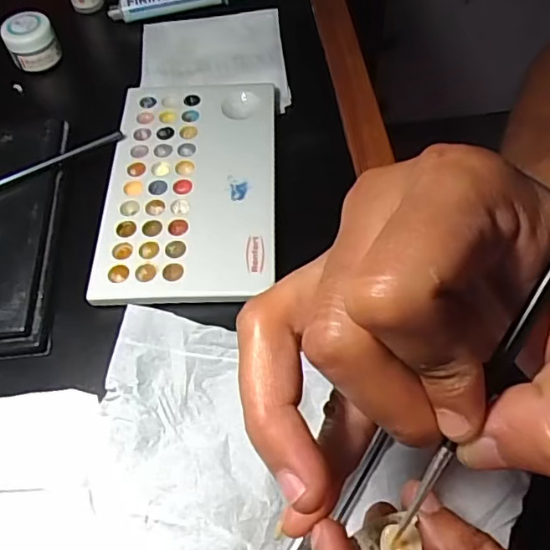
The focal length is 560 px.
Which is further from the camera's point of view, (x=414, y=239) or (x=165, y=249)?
(x=165, y=249)

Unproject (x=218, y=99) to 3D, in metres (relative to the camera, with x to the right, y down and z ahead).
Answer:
(-0.035, -0.108, 0.340)

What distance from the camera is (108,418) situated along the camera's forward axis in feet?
0.80

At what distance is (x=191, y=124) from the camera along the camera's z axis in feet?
1.08

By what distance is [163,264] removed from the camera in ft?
0.92

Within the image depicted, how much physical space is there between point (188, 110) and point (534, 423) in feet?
0.88

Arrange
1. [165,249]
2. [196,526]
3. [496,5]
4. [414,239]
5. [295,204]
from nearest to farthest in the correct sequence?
[414,239], [196,526], [165,249], [295,204], [496,5]

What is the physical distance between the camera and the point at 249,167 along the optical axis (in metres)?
0.32

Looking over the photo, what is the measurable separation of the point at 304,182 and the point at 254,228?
6.5cm

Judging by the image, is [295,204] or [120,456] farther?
[295,204]

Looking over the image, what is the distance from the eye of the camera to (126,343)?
10.15 inches

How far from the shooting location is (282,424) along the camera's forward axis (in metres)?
0.14

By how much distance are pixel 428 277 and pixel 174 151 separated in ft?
0.75

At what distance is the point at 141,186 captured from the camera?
307 millimetres

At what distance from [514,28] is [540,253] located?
4.204 ft

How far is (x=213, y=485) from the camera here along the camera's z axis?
0.721 ft

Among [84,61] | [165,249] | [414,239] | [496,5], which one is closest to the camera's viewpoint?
[414,239]

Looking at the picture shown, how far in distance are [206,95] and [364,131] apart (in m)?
0.10

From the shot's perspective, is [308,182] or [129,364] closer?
[129,364]

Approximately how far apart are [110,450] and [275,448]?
0.410ft

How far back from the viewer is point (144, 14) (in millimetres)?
395

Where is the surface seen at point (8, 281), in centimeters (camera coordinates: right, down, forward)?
(-13.1, 0.3, 27.4)

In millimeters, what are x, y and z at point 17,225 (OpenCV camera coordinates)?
(-136, -26, 293)
